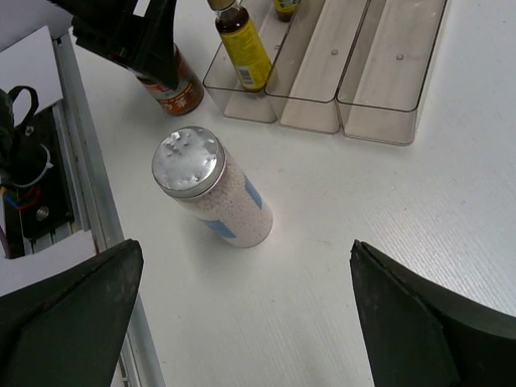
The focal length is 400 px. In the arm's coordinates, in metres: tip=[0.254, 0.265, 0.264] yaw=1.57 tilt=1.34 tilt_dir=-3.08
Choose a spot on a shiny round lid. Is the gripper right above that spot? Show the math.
Shiny round lid: pixel (187, 166)
Spot straight below the gripper: (326, 336)
Gap right in the image ≈ -0.078 m
Gap up in the image ≈ 0.105 m
Image right, in the arm's axes = (cos(yaw), sin(yaw)) = (cos(1.57), sin(1.57)) = (0.001, 1.000)
Image up, in the arm's axes = (-sin(yaw), cos(yaw)) = (-1.000, 0.001)
Move = gap right × image right + gap up × image up = -0.078 × (0.001, 1.000) + 0.105 × (-1.000, 0.001) = (-0.105, -0.078) m
Goal = tip + move = (0.254, 0.265) + (-0.105, -0.078) = (0.149, 0.187) m
Distance to move = √((-0.105)² + (-0.078)²) = 0.131 m
Lined up (within 0.02 m)? 0.131 ≥ 0.02, so no
